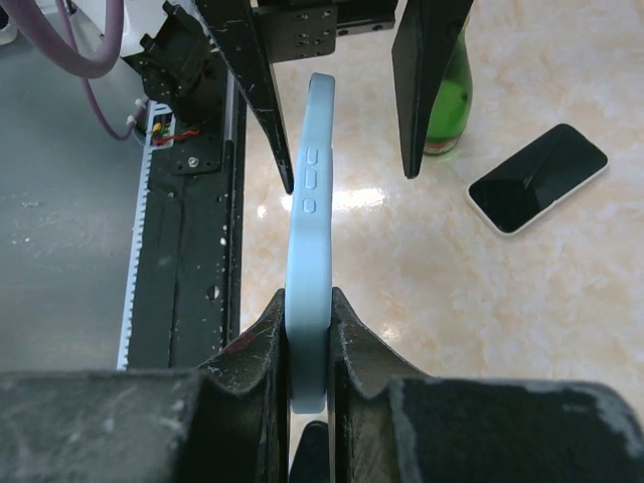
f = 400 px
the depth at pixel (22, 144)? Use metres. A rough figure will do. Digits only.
0.59

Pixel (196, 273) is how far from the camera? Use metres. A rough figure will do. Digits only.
0.48

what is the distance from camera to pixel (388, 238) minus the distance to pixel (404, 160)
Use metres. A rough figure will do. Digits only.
0.22

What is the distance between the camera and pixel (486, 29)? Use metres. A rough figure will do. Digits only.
0.52

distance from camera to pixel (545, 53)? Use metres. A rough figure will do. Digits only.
0.49

